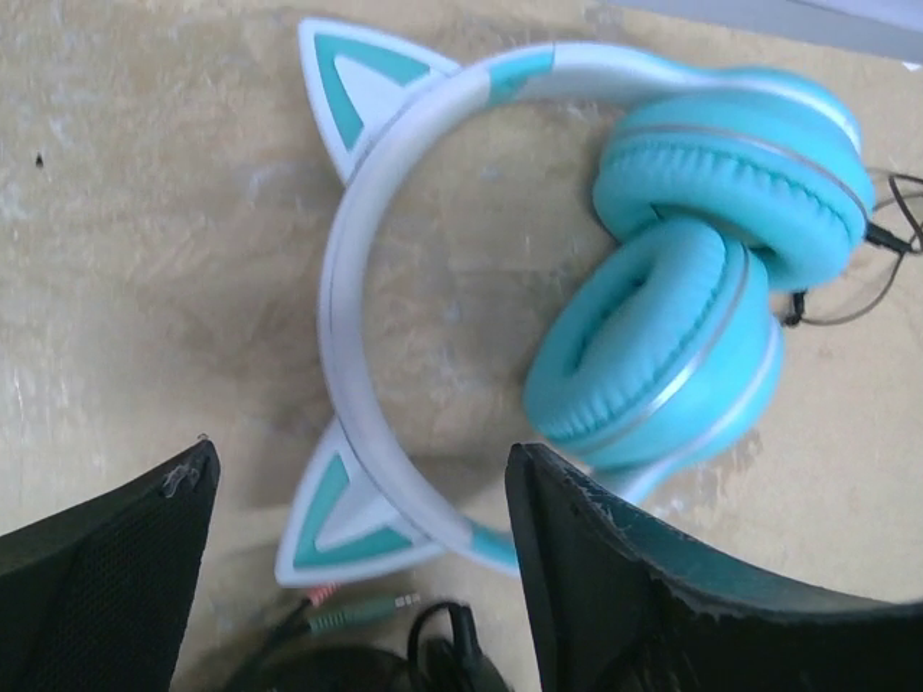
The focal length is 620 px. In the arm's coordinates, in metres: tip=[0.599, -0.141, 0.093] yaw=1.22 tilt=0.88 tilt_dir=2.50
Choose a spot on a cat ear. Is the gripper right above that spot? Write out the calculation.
Cat ear: at (351, 541)
Going straight down, the gripper lands at: (336, 433)
Offset right in the image ≈ 0.005 m
Offset up in the image ≈ -0.033 m
Image right, in the arm's axes = (cos(yaw), sin(yaw)) = (cos(1.22), sin(1.22)) = (0.344, 0.939)
Image up, in the arm's axes = (-sin(yaw), cos(yaw)) = (-0.939, 0.344)
Move = offset right · image right + offset up · image up = 0.005 · (0.344, 0.939) + (-0.033) · (-0.939, 0.344) = (0.033, -0.007) m
New position = tip + move = (0.599, -0.141) + (0.033, -0.007) = (0.632, -0.148) m
Length of the move = √(0.033² + (-0.007)²) = 0.034 m
Lined up (within 0.02 m)? 0.034 ≥ 0.02, so no
